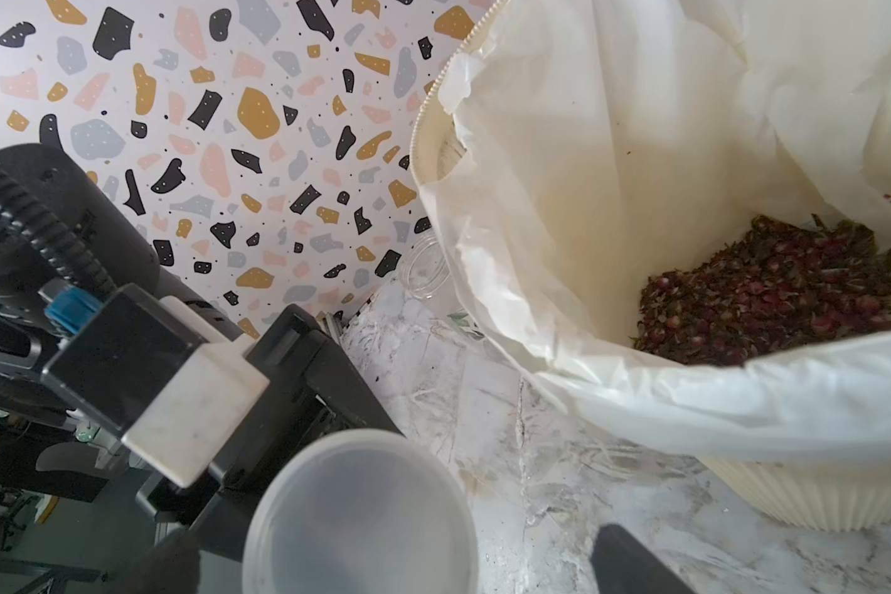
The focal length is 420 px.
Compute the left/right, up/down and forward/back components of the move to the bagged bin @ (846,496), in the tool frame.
Right by 8.4 in / down by 3.0 in / forward by 3.2 in

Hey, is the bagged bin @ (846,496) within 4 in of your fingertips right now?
No

